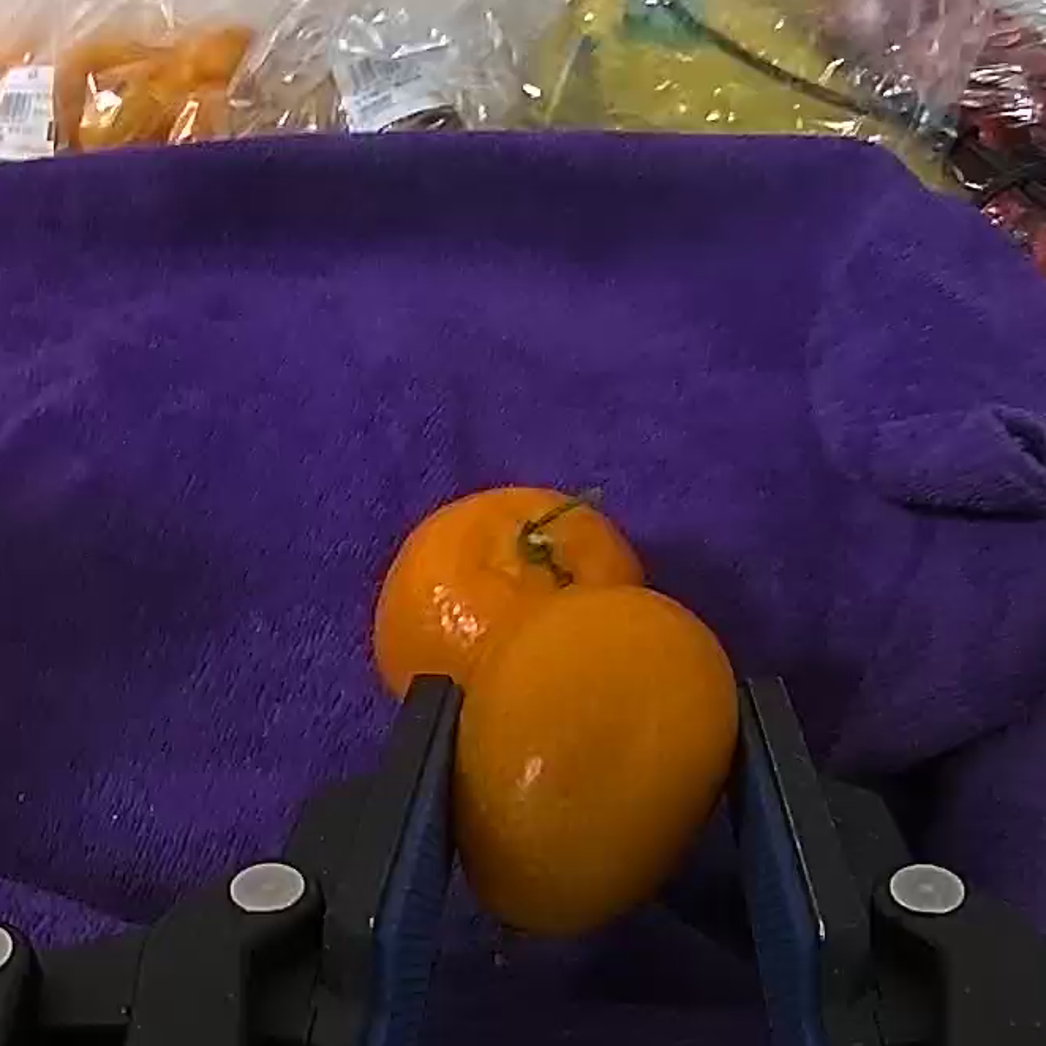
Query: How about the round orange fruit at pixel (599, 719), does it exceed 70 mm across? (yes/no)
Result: No
